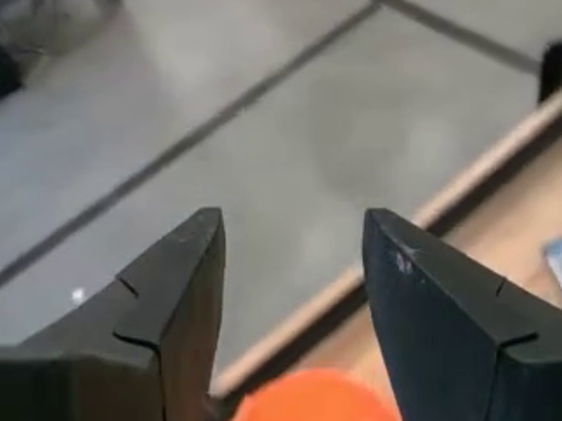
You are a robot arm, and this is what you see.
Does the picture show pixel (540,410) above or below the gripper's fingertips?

Pixel (540,410) appears below the gripper's fingertips in the picture.

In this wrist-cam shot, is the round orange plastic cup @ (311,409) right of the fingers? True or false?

true

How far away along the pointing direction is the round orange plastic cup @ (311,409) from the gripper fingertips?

About 25.5 centimeters along the axis.

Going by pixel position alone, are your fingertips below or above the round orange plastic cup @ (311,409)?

In the photo, the fingertips are above the round orange plastic cup @ (311,409).

